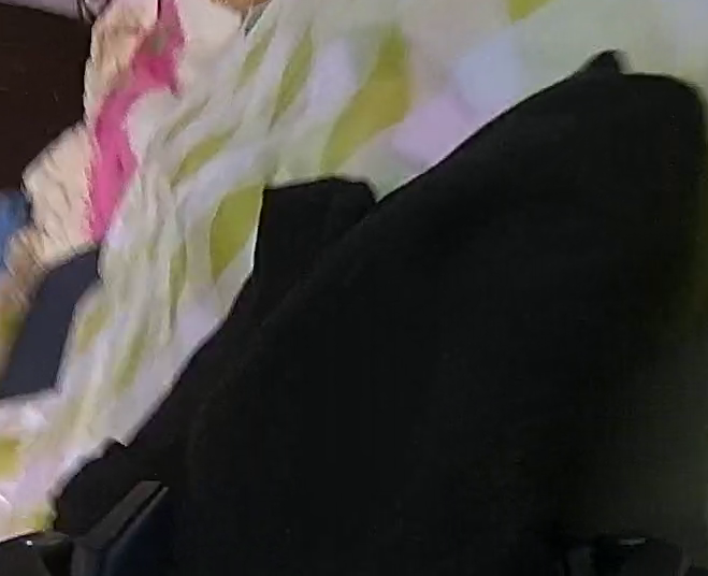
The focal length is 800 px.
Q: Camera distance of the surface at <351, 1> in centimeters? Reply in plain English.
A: The z-distance from the camera to the surface at <351, 1> is 36.3 centimeters.
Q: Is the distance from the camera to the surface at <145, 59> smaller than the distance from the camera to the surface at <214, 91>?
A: nope
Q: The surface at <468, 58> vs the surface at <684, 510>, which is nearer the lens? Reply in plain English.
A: Comparing the surface at <468, 58> and the surface at <684, 510>, the smaller distance from the camera belongs to the surface at <684, 510>.
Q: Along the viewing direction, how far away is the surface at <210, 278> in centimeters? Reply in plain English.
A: The surface at <210, 278> appears at a camera distance of 39.7 centimeters.
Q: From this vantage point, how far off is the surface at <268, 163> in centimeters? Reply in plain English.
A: The camera's distance to the surface at <268, 163> comes out to 40.7 centimeters.
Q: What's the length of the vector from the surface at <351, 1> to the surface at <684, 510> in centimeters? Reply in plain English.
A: From the surface at <351, 1> to the surface at <684, 510> it is 30.7 centimeters.
